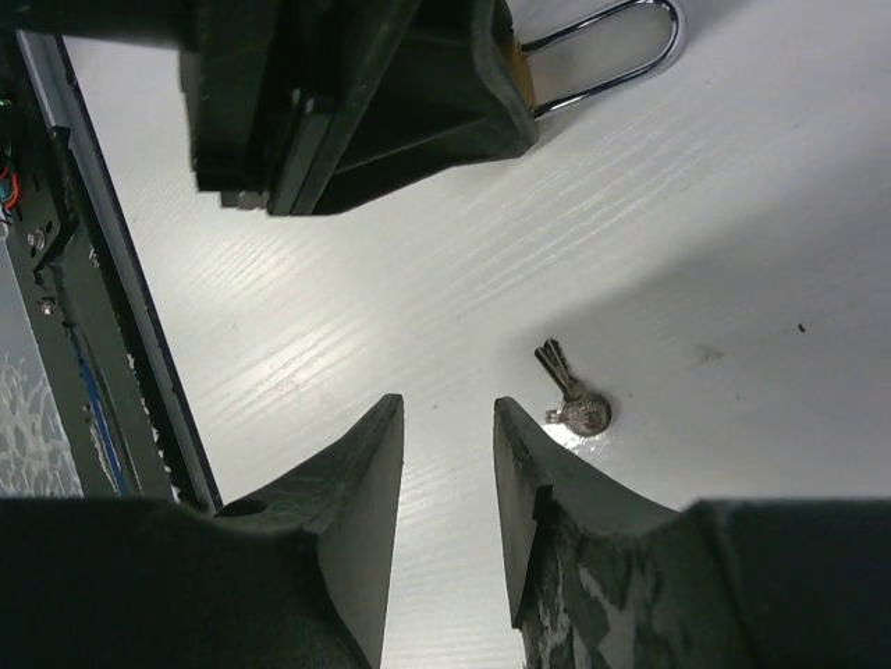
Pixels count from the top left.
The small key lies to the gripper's right.
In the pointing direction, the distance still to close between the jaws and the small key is 1.4 cm.
